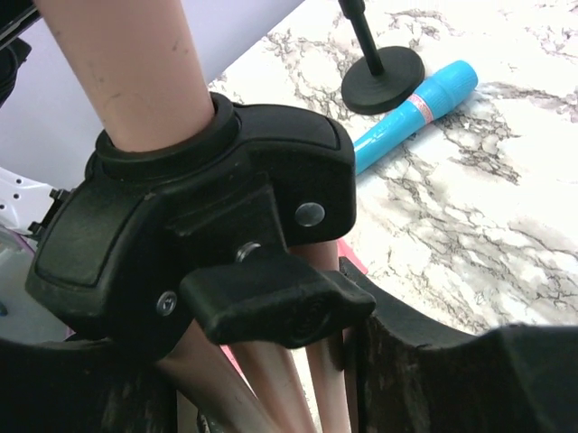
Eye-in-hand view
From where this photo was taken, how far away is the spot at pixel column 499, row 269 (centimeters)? approximately 30.4 cm
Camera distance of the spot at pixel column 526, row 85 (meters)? approximately 0.374 m
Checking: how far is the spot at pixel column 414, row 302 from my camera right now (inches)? approximately 12.8 in
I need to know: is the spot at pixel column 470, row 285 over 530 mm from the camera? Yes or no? no
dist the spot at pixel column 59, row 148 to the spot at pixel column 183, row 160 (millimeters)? approximately 783 mm
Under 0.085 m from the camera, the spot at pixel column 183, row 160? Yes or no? yes
